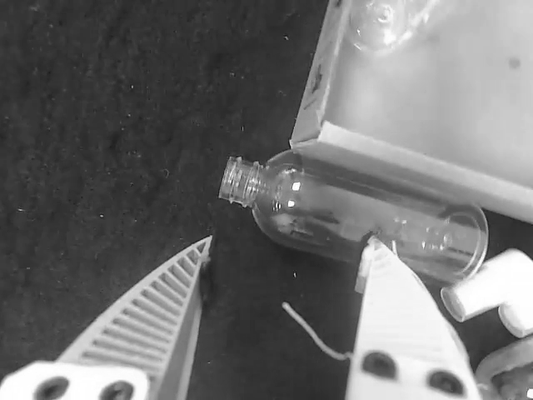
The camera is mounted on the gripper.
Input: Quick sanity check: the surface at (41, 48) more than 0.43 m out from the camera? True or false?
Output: False.
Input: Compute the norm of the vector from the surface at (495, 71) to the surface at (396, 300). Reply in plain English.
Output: About 0.166 m, straight-line.
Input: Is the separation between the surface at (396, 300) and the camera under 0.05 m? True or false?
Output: False.
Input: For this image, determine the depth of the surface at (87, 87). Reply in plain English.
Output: Somewhere near 0.176 m.
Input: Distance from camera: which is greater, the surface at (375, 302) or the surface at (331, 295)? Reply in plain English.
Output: The surface at (331, 295) is further away.
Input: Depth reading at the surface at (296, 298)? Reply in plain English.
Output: I'd say 0.190 m.
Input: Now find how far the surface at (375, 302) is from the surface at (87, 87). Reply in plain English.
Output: Somewhere around 0.154 m.
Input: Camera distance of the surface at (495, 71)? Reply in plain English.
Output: Looks like 0.204 m.
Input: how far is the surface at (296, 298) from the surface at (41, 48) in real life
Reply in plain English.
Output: Around 0.168 m.
